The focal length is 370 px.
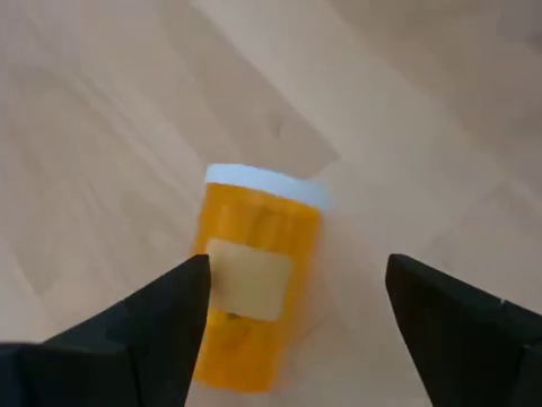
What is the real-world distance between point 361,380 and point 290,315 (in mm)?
35

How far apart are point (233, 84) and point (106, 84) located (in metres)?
0.064

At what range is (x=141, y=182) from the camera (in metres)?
0.164

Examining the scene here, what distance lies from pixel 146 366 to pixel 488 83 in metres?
0.167

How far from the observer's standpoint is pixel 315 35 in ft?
0.561

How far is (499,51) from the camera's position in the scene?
159mm

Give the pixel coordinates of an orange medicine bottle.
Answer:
[255, 277]

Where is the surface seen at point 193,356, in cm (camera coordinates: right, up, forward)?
(-1.9, -3.7, 8.9)

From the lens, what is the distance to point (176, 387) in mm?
78

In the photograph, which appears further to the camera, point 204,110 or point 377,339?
point 204,110

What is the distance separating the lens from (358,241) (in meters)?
0.148

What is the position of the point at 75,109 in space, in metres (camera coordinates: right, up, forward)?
(-0.096, 0.046, 0.177)

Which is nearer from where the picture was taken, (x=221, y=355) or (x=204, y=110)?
(x=221, y=355)

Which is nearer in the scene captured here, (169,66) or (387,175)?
(387,175)

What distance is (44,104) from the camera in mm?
179

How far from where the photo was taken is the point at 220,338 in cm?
12.1

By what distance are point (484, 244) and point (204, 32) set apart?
156mm

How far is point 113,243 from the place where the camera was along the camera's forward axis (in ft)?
0.521
